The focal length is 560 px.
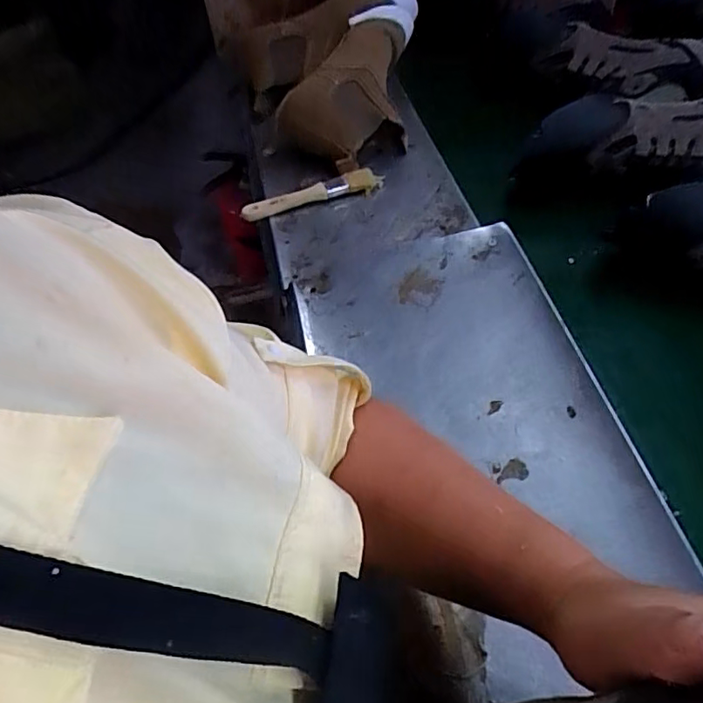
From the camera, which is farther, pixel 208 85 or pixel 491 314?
pixel 208 85

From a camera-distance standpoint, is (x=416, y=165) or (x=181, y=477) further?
(x=416, y=165)

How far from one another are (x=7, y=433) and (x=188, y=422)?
6.0 centimetres

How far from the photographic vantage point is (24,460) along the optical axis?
0.578 ft

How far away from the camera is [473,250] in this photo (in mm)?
572

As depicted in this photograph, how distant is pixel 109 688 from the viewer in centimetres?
17.1

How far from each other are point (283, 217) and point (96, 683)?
57.7 cm

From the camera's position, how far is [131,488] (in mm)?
202

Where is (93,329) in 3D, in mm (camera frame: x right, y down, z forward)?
(-91, -8, 198)

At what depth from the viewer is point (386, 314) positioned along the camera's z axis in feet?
1.803

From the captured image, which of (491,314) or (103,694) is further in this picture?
(491,314)

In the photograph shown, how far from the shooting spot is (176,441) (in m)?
0.211

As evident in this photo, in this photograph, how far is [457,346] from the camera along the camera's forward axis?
20.16 inches

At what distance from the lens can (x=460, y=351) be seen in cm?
50.9

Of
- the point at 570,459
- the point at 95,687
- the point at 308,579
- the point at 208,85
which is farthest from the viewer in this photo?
the point at 208,85

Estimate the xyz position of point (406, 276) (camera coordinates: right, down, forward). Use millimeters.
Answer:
(56, -77, 573)

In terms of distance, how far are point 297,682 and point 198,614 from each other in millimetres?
60

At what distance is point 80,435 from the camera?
18.5cm

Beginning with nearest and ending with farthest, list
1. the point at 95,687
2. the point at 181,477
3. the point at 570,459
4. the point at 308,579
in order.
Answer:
the point at 95,687 → the point at 181,477 → the point at 308,579 → the point at 570,459

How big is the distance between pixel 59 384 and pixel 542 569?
211 mm

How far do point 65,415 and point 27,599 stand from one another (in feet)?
0.189

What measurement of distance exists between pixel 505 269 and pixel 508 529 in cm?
33.1

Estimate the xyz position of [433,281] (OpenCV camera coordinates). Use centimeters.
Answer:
(8.3, -7.1, 56.4)
